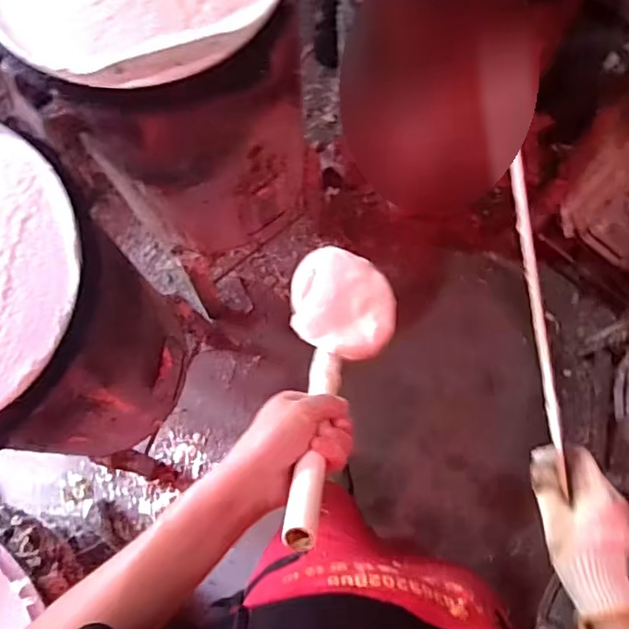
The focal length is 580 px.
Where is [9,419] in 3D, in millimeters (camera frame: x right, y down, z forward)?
(-333, 119, 625)

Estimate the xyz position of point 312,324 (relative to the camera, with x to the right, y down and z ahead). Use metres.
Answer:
(-0.001, 0.014, 0.549)

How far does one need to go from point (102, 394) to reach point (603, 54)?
5.295 feet

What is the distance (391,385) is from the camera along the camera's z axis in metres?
1.46

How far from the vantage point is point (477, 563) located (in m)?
1.33

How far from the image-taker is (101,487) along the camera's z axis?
139.1 cm

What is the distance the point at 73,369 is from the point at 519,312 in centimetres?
116.8

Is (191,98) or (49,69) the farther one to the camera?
(191,98)

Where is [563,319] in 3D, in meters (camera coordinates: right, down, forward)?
(0.655, 0.023, 1.511)

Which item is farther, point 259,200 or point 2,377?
point 259,200

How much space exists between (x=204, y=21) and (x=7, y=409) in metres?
0.49

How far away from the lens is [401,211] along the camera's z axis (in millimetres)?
1554

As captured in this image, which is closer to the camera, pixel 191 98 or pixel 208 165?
pixel 191 98

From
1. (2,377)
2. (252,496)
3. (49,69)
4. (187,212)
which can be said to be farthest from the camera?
(187,212)

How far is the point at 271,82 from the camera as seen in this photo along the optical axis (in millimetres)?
828

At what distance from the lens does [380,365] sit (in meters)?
1.46

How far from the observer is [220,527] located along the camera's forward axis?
35.9 centimetres

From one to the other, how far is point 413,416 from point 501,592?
1.561 ft

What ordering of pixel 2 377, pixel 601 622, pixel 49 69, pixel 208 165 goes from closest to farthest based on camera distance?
1. pixel 601 622
2. pixel 2 377
3. pixel 49 69
4. pixel 208 165

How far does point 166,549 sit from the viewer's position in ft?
1.12

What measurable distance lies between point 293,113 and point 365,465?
0.85 m

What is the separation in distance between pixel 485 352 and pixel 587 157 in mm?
523

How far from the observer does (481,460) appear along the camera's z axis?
1.42m
